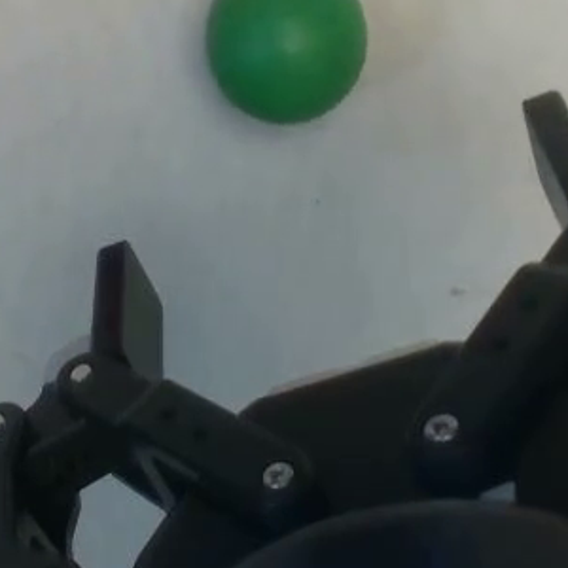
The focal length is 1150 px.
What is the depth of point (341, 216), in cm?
37.2
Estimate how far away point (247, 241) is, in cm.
37.8
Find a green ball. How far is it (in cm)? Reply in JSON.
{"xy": [286, 38], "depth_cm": 29.7}
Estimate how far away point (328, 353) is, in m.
0.406
